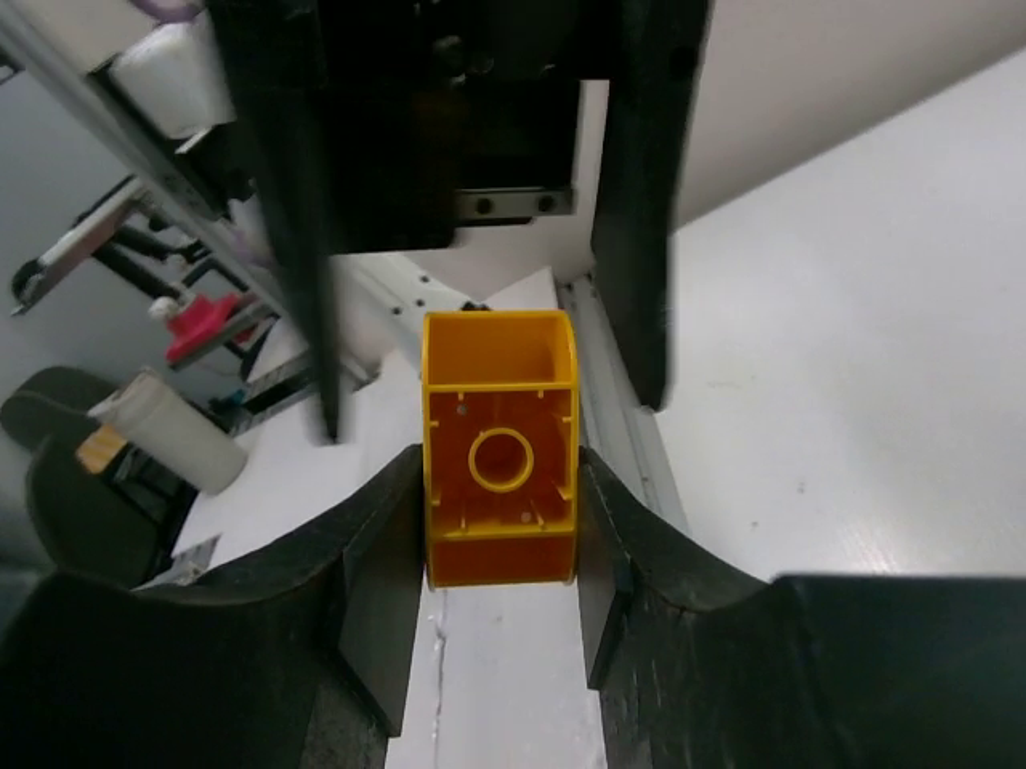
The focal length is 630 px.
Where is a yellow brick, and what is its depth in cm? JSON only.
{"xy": [499, 457], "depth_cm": 13.6}
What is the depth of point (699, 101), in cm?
70.4
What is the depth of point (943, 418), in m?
0.409
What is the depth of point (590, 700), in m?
0.399
